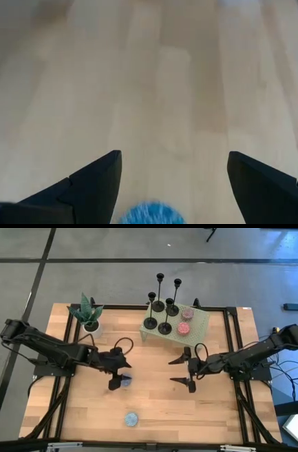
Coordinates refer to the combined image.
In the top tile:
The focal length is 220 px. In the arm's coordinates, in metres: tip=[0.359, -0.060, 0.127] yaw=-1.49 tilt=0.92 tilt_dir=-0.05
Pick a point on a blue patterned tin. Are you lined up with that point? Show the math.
Blue patterned tin: pixel (151, 222)
Going straight down, the gripper lands at: (146, 202)
Error right in the picture ≈ 0.005 m
Error up in the picture ≈ -0.015 m
Picture right, in the arm's axes = (cos(yaw), sin(yaw)) = (cos(-1.49), sin(-1.49)) = (0.081, -0.997)
Picture up, in the arm's axes = (-sin(yaw), cos(yaw)) = (0.997, 0.081)
Move = error right · picture right + error up · picture up = 0.005 · (0.081, -0.997) + (-0.015) · (0.997, 0.081) = (-0.015, -0.006) m
Target = tip + move = (0.359, -0.060) + (-0.015, -0.006) = (0.344, -0.066) m
Distance to move = √((-0.015)² + (-0.006)²) = 0.016 m
Lined up (within 0.02 m)? 0.016 < 0.02, so yes
